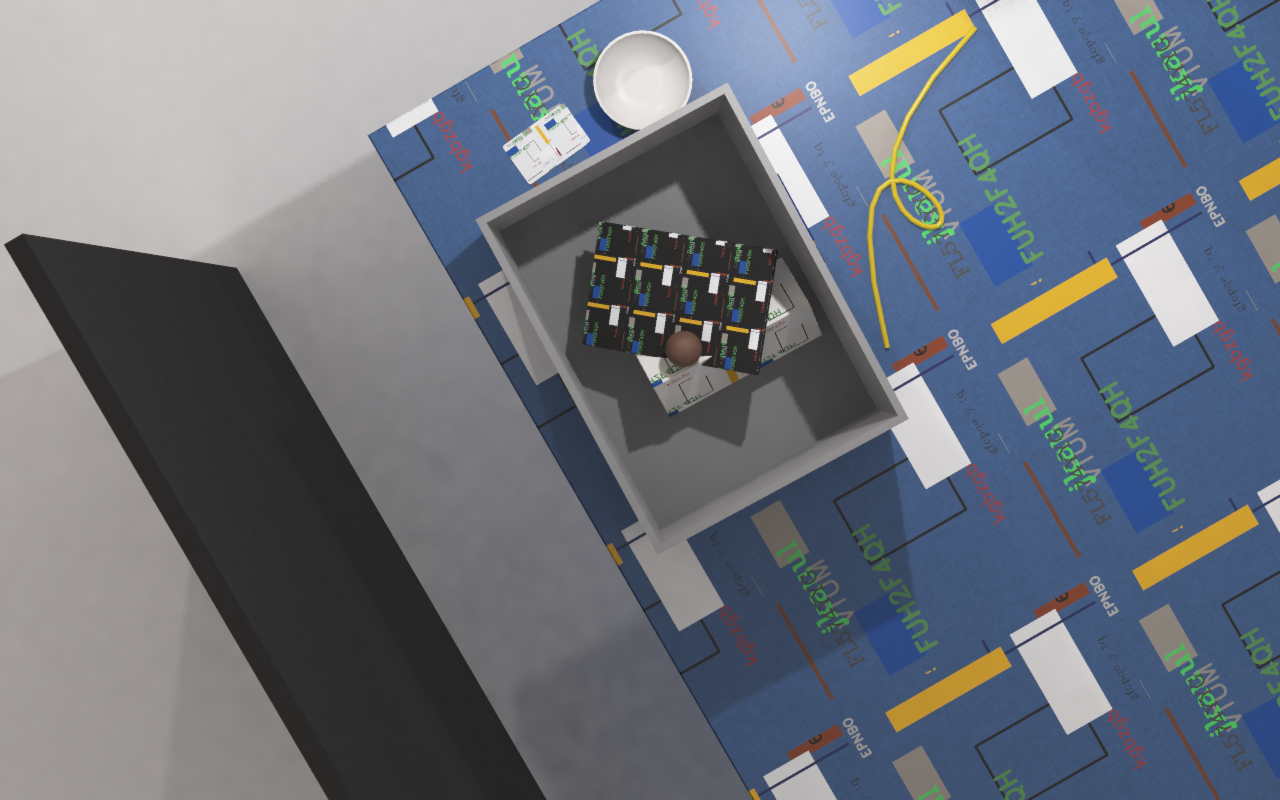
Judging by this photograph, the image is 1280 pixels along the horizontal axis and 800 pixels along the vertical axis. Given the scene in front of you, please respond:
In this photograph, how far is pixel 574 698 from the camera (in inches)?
131.48

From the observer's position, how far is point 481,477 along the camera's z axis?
10.928 feet

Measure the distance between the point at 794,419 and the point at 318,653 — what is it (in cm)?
63.7

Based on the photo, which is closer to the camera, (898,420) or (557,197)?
(898,420)

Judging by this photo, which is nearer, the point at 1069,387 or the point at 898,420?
the point at 898,420

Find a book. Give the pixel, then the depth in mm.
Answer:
(679, 295), 2617 mm

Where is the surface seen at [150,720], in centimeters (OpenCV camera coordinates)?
(-68.7, 45.0, 334.0)

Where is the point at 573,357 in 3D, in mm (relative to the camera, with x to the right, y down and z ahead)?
(-76, -48, 2713)

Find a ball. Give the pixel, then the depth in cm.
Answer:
[683,348], 258.1 cm

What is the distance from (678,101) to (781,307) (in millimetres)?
271

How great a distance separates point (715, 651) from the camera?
8.942 feet

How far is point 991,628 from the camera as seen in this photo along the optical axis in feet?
8.939

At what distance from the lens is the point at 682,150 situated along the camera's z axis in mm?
2706

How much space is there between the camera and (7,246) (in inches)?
85.35

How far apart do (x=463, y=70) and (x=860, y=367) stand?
0.936 metres

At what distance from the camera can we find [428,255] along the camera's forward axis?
130.78 inches

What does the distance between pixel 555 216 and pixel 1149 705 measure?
880 millimetres

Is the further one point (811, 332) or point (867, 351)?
point (811, 332)

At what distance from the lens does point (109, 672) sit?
3338mm
